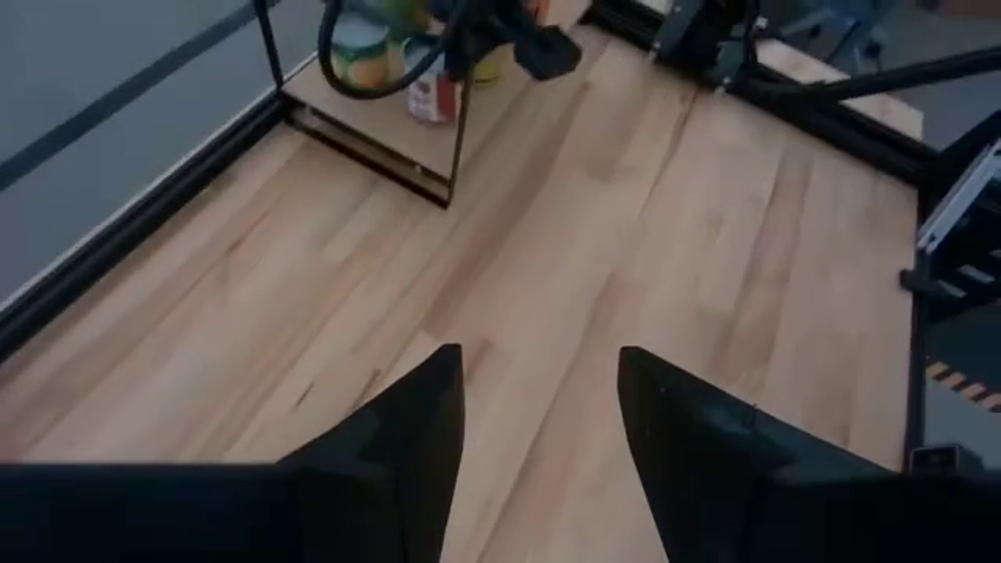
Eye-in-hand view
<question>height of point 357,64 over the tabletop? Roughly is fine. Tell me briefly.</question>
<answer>It's 3 inches up.</answer>
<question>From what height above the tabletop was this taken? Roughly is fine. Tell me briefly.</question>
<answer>It's 17 inches up.</answer>
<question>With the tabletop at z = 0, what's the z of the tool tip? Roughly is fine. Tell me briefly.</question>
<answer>The tips are 13 inches up.</answer>
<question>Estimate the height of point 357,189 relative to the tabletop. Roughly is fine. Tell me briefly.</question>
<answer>Its height is 0 inches.</answer>
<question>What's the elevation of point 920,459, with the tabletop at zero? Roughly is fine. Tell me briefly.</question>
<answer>It's 1 inch up.</answer>
